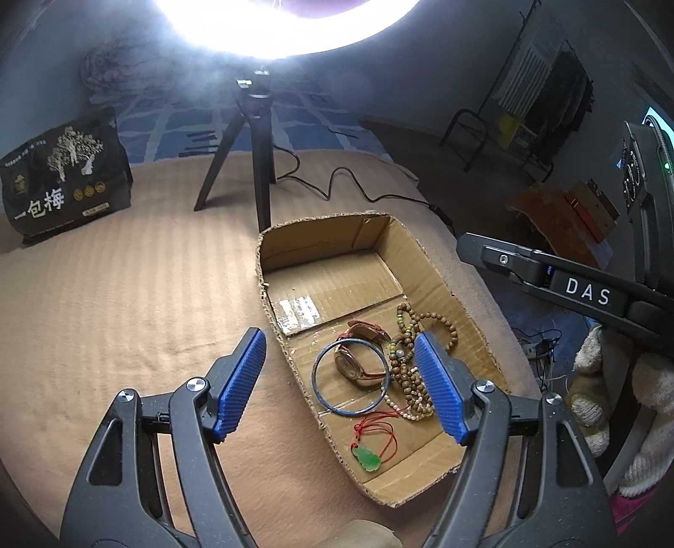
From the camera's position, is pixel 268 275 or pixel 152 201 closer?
pixel 268 275

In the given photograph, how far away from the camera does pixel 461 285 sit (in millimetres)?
354

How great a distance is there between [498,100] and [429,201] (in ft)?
3.394

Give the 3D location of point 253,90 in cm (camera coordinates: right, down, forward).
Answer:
(-8.5, -17.5, 20.7)

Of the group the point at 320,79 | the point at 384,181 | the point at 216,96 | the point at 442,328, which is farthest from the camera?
the point at 320,79

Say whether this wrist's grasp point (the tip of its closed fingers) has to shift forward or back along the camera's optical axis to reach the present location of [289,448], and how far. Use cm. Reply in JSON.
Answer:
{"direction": "forward", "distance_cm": 4.8}

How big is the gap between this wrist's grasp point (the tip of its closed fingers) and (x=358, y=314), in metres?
0.147

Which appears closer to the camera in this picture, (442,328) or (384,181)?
(442,328)

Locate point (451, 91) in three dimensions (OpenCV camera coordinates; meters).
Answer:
(0.868, -1.324, 1.506)

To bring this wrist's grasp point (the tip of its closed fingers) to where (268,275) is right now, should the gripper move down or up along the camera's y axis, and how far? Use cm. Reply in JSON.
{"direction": "up", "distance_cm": 2.4}

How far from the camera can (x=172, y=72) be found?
57.1 cm

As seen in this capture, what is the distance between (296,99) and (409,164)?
795mm

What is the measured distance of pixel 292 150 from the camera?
18.73 inches

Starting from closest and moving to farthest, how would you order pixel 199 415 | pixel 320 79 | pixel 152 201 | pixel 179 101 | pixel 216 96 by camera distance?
pixel 199 415 → pixel 152 201 → pixel 179 101 → pixel 216 96 → pixel 320 79

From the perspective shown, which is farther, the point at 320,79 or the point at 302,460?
the point at 320,79

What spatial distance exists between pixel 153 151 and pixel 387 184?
472mm

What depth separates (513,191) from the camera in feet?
5.462

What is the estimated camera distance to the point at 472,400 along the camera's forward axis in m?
0.067

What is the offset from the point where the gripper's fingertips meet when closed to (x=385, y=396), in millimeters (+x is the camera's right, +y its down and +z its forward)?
(46, 89, 90)

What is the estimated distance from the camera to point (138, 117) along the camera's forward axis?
1.475 ft

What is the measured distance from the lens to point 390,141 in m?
1.455

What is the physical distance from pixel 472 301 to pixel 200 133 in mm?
609

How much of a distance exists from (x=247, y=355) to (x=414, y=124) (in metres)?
2.075

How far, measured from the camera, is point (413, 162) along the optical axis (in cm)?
133.2

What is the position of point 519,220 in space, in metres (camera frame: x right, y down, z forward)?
(1.144, -0.287, 1.327)

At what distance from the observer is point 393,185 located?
1.557ft

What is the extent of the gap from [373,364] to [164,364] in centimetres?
20.6
